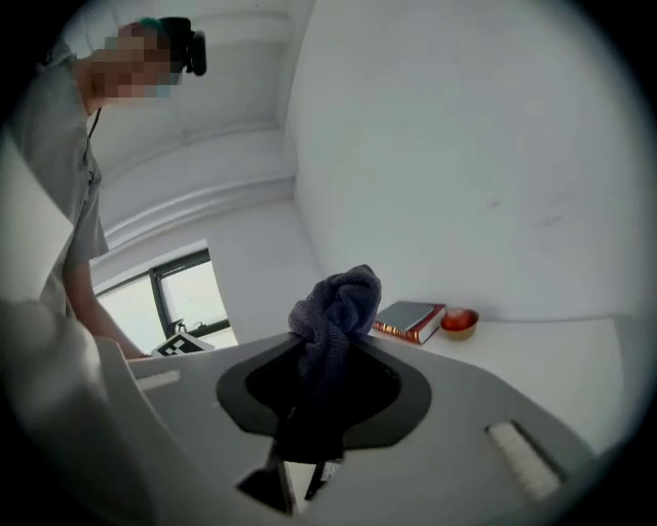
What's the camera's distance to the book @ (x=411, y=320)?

In this image, the depth of the book @ (x=411, y=320) is roughly 48.6 centimetres.

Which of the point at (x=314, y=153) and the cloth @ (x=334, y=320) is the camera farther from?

Depth comparison of the point at (x=314, y=153) and the cloth @ (x=334, y=320): the farther is the point at (x=314, y=153).

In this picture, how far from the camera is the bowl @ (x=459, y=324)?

From where the picture was taken, the bowl @ (x=459, y=324) is about 33.8 centimetres away.

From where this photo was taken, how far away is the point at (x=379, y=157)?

In this image, the depth of the point at (x=379, y=157) is roughly 54.7 centimetres.

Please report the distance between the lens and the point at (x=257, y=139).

The point at (x=257, y=139) appears at a camera distance of 165.4 centimetres.

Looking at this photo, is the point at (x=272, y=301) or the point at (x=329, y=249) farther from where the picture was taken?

Of the point at (x=272, y=301) and the point at (x=329, y=249), the one with the larger depth is the point at (x=272, y=301).

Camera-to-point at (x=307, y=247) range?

The z-distance from the camera to the point at (x=307, y=247) is 177.6 centimetres.

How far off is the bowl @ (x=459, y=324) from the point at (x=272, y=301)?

The 3D distance between the point at (x=272, y=301) and the bowl @ (x=459, y=324) comes to 156.1 centimetres.

